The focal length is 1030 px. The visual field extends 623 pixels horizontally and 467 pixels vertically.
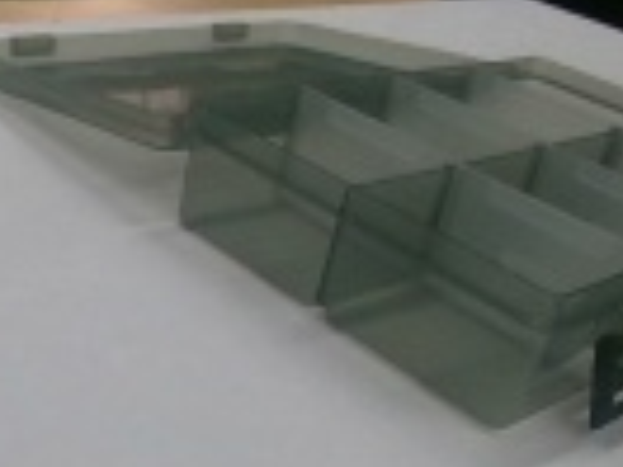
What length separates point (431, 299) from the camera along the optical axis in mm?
269

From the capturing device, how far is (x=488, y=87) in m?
0.417

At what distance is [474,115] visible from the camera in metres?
0.366

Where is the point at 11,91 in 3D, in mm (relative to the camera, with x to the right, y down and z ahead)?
(-114, -54, 382)

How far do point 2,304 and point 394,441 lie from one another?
10.8 centimetres

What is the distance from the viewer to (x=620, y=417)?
0.920 feet

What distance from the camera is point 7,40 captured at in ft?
1.419

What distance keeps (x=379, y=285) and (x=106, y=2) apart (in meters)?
0.424

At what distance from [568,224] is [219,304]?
3.80 inches

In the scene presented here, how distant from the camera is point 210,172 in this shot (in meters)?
0.316

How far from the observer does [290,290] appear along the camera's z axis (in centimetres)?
30.4

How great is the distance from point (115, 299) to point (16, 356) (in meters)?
0.043

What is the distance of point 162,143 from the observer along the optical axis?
32.9cm

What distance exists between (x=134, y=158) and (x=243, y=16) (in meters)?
0.229

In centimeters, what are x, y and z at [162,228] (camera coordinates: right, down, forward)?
(-4.8, -0.2, 32.6)

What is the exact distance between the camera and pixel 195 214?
12.82 inches

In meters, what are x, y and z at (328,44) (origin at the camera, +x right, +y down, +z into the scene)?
(0.005, -0.092, 0.527)

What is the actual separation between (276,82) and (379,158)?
0.043 meters
